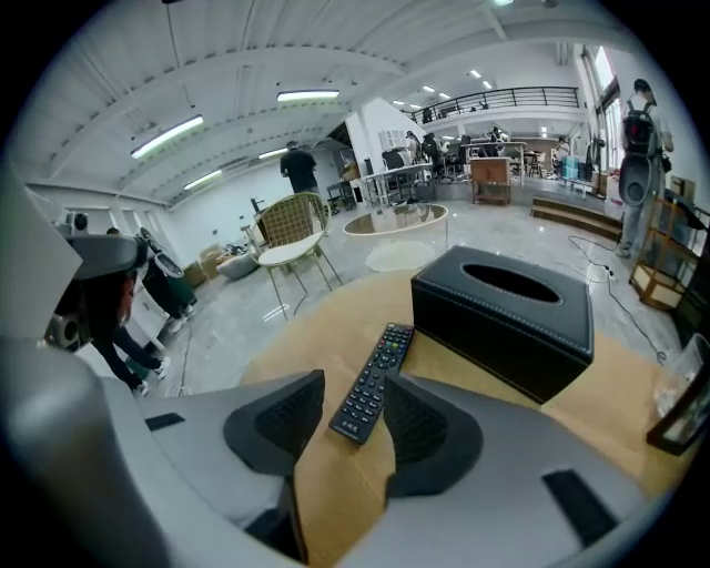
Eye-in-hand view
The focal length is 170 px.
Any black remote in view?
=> yes
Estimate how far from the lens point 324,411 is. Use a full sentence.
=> Point 324,411 is at a depth of 18.7 centimetres.
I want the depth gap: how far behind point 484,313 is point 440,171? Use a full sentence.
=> Depth-wise, point 440,171 exceeds point 484,313 by 310.0 centimetres.
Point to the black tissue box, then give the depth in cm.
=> 505,316, 12.1 centimetres
